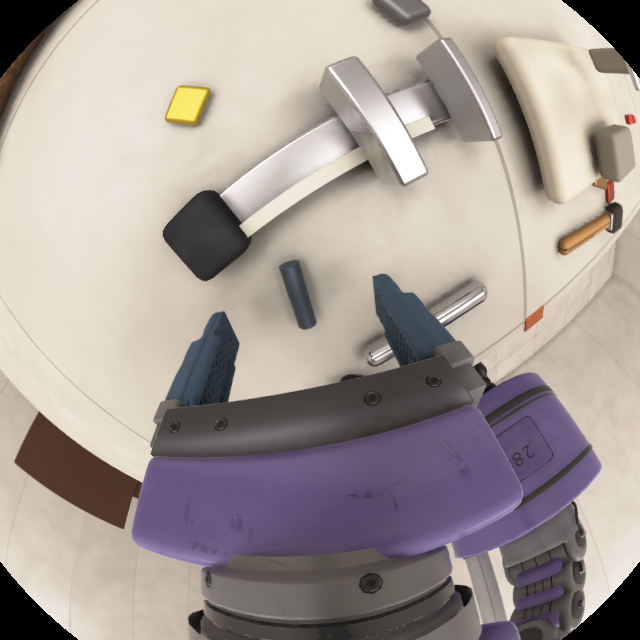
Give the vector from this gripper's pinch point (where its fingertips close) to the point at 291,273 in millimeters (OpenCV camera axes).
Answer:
(-8, -27, 14)

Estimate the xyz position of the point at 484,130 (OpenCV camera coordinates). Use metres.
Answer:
(0.102, -0.118, 0.092)

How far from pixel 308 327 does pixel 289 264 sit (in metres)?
0.053

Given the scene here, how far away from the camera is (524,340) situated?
1.391 m

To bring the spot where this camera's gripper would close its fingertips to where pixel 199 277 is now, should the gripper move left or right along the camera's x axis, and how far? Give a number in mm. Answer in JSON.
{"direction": "left", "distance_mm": 67}

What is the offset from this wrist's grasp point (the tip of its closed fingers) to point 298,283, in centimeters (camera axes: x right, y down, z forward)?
(-0.4, -2.1, 1.9)

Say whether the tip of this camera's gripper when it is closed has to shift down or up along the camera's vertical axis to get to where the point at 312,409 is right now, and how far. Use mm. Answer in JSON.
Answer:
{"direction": "down", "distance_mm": 29}

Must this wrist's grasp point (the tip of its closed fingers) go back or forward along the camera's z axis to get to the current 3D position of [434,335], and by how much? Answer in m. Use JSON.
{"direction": "back", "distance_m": 0.066}

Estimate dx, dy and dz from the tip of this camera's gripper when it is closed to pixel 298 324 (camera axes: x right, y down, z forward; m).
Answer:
(-0.006, 0.009, 0.043)

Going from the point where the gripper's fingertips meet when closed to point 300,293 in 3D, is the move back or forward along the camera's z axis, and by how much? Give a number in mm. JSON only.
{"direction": "forward", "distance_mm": 24}

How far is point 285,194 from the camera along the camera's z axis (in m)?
0.130

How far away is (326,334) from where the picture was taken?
218 mm

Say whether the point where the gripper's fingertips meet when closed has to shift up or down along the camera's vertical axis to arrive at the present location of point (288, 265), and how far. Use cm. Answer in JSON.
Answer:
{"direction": "up", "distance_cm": 3.4}

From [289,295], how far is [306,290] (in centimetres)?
1.3

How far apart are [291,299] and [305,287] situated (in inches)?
0.55

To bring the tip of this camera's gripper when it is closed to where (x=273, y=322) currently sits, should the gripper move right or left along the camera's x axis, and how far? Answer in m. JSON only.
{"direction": "left", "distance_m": 0.028}

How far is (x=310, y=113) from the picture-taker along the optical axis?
0.119 m

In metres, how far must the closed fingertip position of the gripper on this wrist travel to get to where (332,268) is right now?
0.051

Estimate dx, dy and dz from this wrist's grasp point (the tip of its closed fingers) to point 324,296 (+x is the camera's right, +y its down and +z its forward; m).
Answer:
(0.016, -0.014, 0.044)

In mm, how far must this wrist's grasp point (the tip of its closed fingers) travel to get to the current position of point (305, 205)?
75
